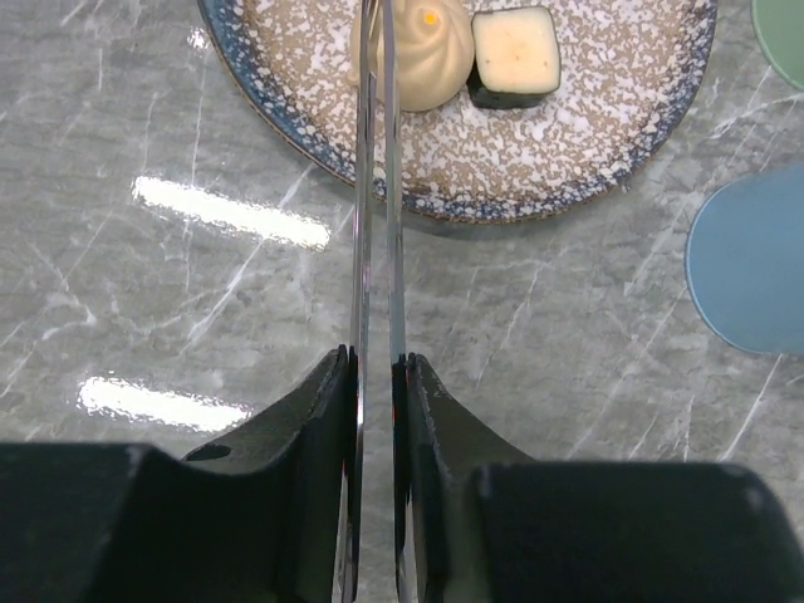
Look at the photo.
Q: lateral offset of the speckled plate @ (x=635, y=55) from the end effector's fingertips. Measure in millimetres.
About 133 millimetres right, I think.

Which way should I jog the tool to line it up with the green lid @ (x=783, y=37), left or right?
My answer: right.

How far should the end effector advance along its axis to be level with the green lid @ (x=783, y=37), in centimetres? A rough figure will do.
23 centimetres along the approach axis.

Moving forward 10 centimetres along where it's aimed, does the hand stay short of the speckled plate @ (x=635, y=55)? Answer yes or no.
yes

